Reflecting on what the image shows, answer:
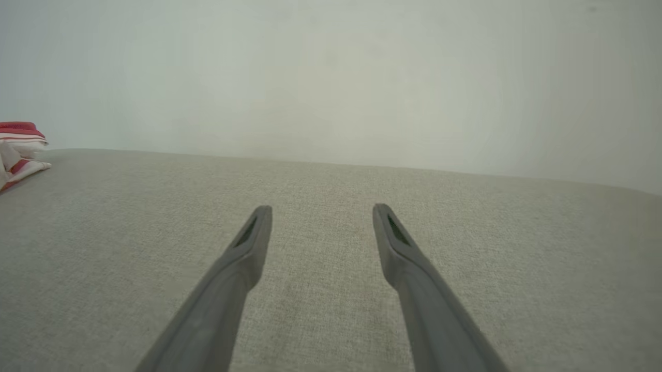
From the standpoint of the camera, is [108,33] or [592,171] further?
[108,33]

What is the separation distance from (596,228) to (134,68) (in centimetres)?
76.0

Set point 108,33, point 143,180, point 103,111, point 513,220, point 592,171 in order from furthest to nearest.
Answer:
point 103,111, point 108,33, point 592,171, point 143,180, point 513,220

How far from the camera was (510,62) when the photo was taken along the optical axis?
0.381m

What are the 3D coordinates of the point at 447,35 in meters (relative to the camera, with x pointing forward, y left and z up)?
(0.380, -0.176, 0.259)

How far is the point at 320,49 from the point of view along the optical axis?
0.423m

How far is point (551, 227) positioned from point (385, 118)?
1.021 feet

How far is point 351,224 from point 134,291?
0.164 m

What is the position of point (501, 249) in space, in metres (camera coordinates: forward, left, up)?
(0.197, -0.134, -0.035)

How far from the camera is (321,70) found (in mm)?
438

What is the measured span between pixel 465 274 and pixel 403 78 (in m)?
0.357

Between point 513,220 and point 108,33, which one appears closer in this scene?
point 513,220

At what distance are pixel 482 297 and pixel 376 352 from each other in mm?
80

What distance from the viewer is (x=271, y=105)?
48.5 cm

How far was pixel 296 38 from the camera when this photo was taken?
16.55 inches

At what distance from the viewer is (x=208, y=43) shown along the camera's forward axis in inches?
17.72

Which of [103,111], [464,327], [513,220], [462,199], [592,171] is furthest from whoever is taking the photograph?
[103,111]

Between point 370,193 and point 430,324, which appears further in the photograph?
point 370,193

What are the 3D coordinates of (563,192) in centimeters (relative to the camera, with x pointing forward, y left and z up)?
(28.3, -26.7, 1.4)

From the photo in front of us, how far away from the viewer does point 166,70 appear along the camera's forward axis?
1.604ft

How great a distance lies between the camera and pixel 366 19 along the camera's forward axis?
38.9cm

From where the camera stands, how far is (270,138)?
521mm

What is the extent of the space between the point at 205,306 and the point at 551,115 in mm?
547
